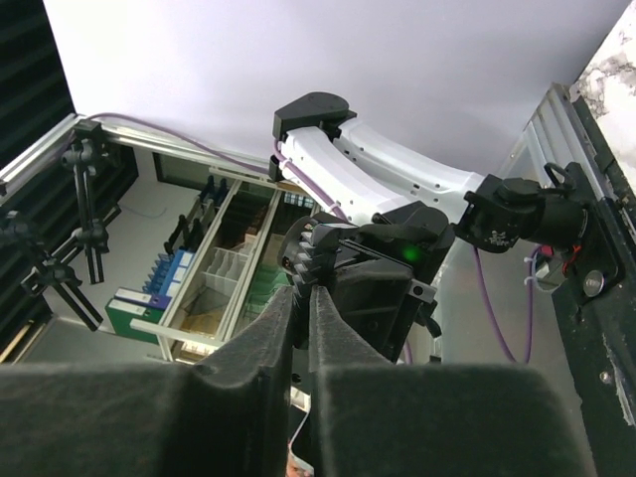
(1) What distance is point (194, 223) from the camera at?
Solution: Relative to the camera, point (194, 223) sits at a depth of 276 cm.
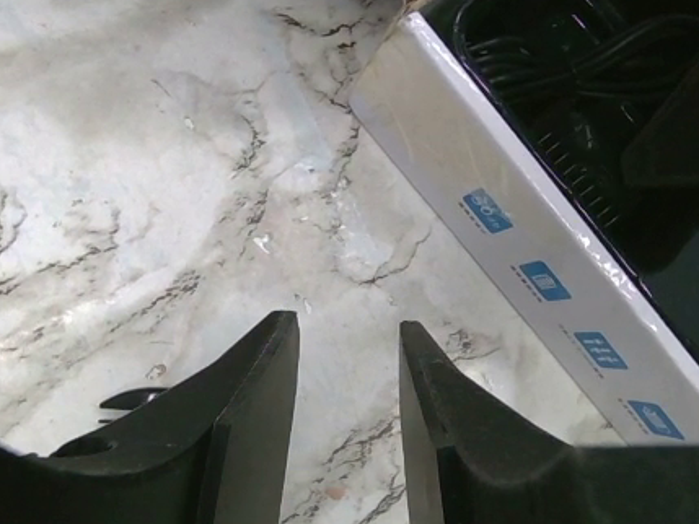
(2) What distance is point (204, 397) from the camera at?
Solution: Relative to the camera, point (204, 397) sits at a depth of 9 cm.
